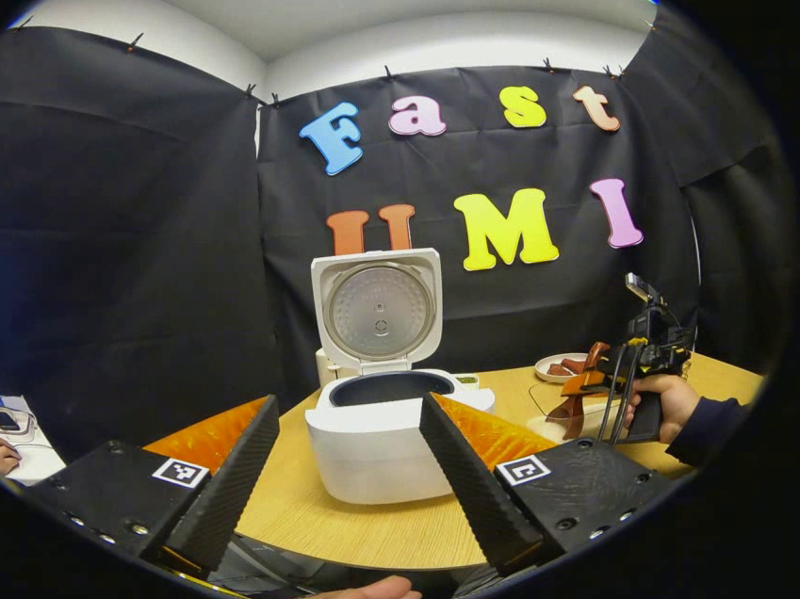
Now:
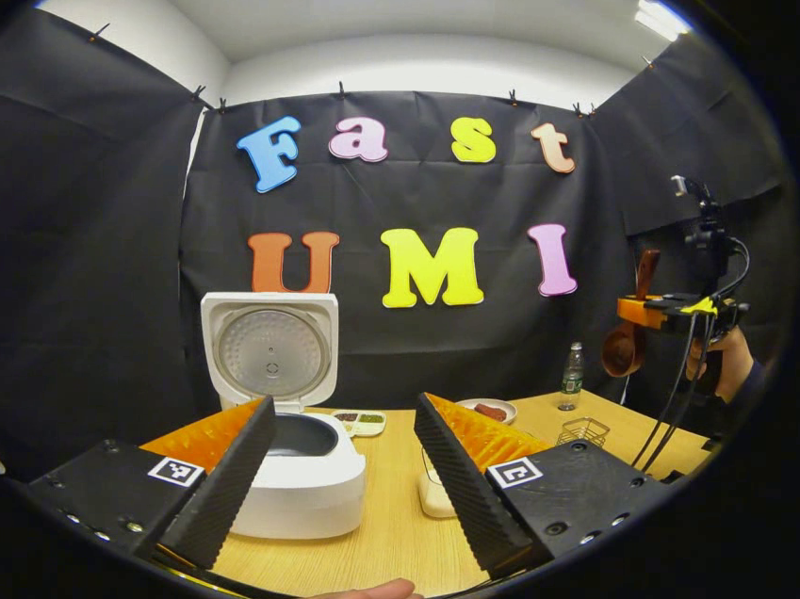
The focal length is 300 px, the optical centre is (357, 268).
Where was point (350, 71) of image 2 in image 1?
[391, 55]
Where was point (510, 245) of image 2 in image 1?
[576, 201]
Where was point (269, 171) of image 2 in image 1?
[336, 154]
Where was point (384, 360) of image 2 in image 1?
[472, 322]
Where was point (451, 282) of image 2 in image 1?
[527, 240]
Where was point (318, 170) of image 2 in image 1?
[384, 148]
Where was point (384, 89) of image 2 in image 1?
[429, 69]
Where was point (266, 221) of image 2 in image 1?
[341, 201]
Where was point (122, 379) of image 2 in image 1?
[213, 364]
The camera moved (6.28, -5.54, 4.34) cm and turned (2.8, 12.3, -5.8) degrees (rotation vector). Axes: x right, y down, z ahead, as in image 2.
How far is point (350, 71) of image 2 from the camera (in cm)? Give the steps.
In image 1: (391, 55)
Lens distortion: too large to triangulate
Estimated depth ≈ 151.2 cm
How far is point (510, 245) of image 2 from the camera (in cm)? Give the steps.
In image 1: (576, 201)
Lens distortion: too large to triangulate
Estimated depth ≈ 90.8 cm
